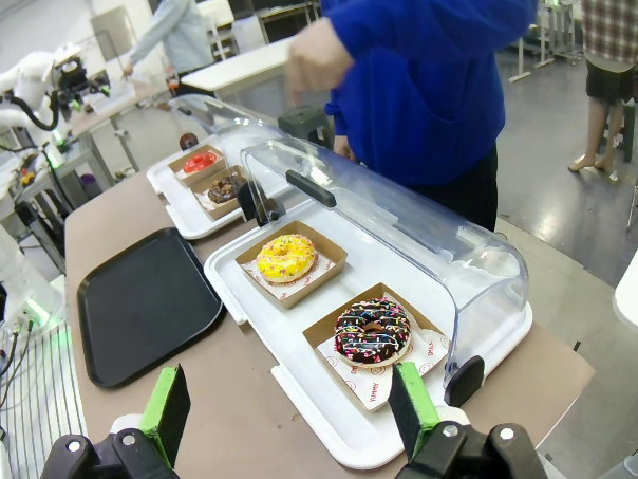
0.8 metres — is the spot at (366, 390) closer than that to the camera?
yep
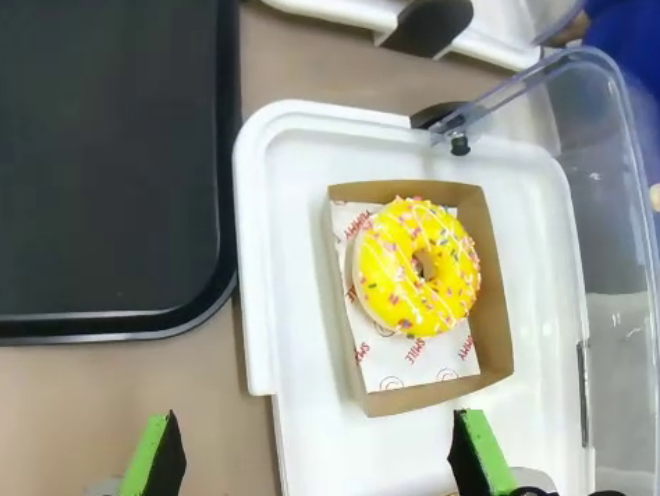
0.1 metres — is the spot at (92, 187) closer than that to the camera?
nope
